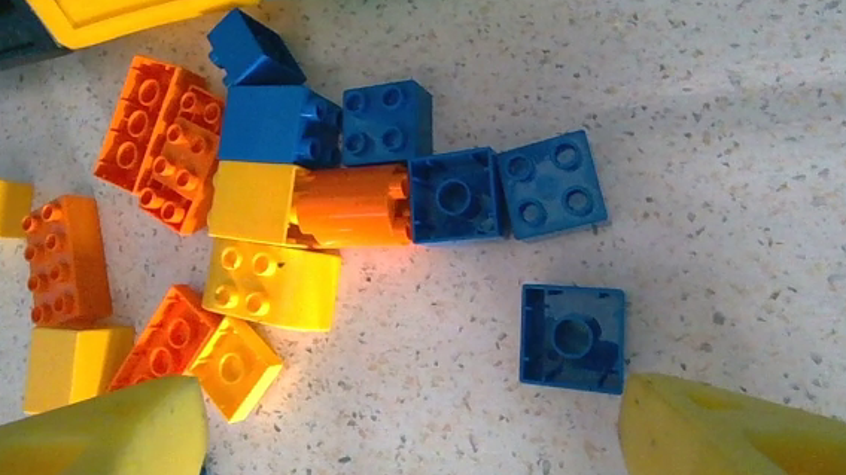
Prompt: If you were aiming the camera, would you swing it left or right to put the orange lego at (67, 283) dead centre?
Response: left

Prompt: If you edit the photo so the blue brick at (574, 325) and the orange lego at (67, 283) trade places, would the orange lego at (67, 283) then be on the right or left of the blue brick at (574, 325)?
Response: right

Prompt: Would sliding the blue brick at (574, 325) rightward in the image start closing the horizontal gap to the small blue lego at (389, 116)?
Response: no

